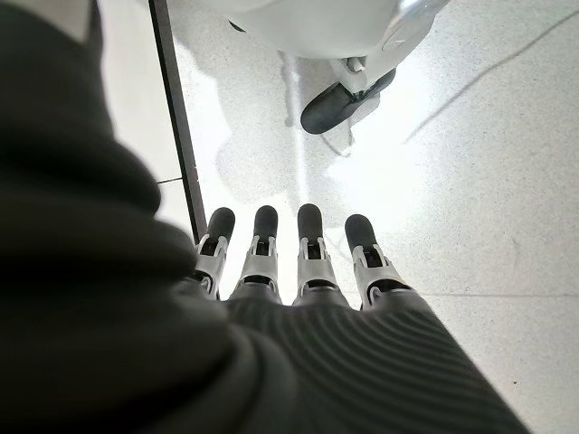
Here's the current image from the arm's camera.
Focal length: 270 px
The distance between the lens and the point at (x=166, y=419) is 4cm.
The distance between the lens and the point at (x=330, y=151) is 53cm.
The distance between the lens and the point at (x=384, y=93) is 49cm.
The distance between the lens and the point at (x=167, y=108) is 50cm.
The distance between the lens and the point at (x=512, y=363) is 53cm.
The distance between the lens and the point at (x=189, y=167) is 57cm.
